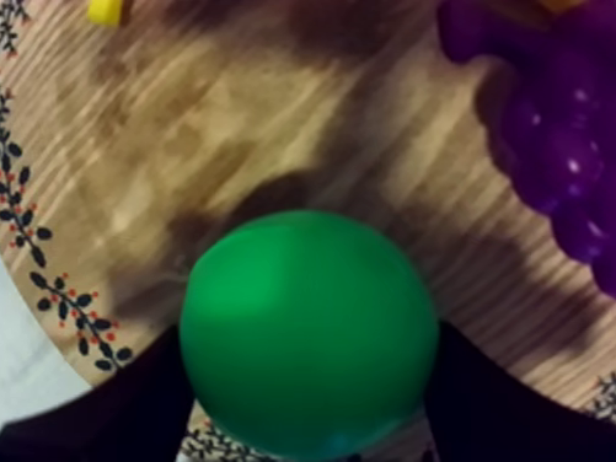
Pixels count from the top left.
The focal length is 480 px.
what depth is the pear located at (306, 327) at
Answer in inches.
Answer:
About 3.8 in.
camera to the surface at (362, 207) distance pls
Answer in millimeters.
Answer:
It's about 141 mm away.
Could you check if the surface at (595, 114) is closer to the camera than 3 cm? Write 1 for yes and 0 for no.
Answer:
0
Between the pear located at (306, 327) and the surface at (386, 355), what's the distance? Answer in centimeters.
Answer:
Somewhere around 1.8 cm.
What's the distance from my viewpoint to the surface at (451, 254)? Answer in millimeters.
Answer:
Estimated at 139 mm.
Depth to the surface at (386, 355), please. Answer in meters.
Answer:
0.098 m, roughly.
